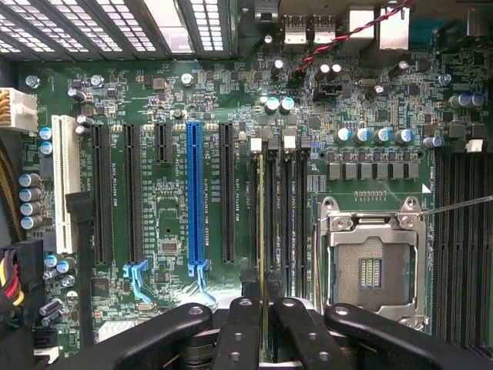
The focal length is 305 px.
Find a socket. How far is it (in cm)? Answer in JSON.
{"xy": [370, 266], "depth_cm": 20.3}
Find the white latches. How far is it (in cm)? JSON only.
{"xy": [257, 143], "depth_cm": 18.1}
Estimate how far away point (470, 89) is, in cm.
20.2
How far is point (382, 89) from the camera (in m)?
0.187
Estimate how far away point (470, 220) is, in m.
0.200
